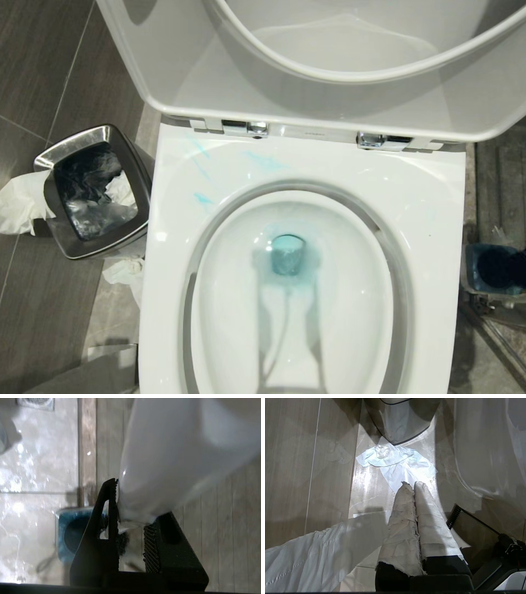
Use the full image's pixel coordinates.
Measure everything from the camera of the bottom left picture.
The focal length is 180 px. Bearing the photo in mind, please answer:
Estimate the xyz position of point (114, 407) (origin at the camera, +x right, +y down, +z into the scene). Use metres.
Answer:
(-0.048, -0.258, 0.528)

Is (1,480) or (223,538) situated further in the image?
(223,538)

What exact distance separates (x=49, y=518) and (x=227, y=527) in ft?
2.063

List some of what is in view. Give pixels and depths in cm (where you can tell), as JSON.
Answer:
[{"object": "floor drain", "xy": [35, 399]}, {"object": "holder", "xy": [71, 531], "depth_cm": 34.1}]

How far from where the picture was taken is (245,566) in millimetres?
741

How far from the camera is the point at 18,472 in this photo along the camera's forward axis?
1.491ft

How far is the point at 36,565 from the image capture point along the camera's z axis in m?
0.462

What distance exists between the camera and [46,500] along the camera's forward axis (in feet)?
1.577

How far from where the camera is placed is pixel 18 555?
44.4cm

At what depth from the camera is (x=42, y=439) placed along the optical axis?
0.481 meters

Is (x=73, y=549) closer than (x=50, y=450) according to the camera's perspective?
Yes

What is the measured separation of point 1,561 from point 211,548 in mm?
657

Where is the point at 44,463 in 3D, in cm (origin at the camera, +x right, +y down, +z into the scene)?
(-24.0, -9.1, 48.1)

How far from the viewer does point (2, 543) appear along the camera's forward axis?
16.89 inches

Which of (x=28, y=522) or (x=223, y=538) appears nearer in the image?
(x=28, y=522)

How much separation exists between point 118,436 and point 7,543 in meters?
0.419

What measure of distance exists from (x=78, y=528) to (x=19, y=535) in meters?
0.220

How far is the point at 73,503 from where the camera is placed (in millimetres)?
510
